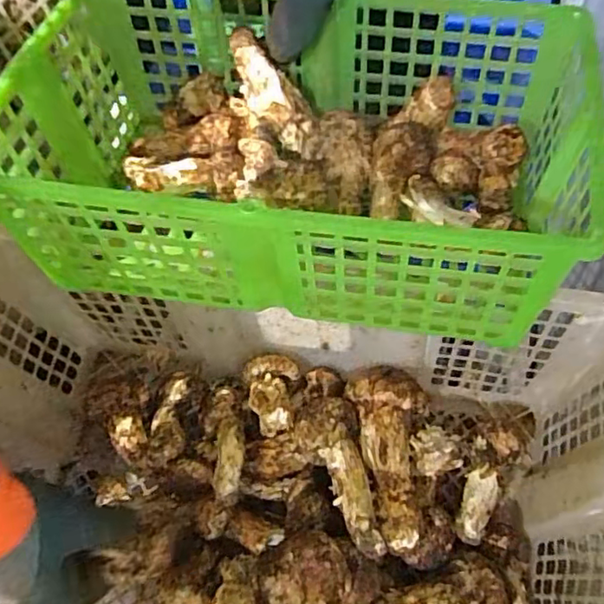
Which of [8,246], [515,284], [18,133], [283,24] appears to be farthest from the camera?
[8,246]

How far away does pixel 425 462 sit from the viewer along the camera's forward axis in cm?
43.2

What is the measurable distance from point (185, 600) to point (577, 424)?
0.320 meters

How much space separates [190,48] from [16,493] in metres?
0.335

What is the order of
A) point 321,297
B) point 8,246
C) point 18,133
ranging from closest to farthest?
point 321,297 < point 18,133 < point 8,246

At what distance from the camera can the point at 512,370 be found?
1.521 ft

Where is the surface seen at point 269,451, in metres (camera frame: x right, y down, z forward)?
(-0.026, 0.129, 0.473)

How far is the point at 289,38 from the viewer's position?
1.387ft

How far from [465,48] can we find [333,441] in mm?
291

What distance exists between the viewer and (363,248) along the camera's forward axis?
0.303 m

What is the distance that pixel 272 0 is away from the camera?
43.5cm

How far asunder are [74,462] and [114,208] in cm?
30.2

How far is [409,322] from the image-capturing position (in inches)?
13.84

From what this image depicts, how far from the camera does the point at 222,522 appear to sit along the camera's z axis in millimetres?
444

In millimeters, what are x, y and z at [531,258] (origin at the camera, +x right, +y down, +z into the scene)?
(113, -19, 282)

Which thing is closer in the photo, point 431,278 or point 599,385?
point 431,278

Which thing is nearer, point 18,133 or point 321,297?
point 321,297

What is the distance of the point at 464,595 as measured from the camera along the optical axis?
1.277 feet

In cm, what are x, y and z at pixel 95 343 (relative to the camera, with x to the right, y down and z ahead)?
(-19.2, 4.5, 55.9)

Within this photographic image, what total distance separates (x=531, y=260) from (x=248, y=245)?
0.146m

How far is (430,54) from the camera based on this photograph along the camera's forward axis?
1.427 feet

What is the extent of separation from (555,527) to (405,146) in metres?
0.294
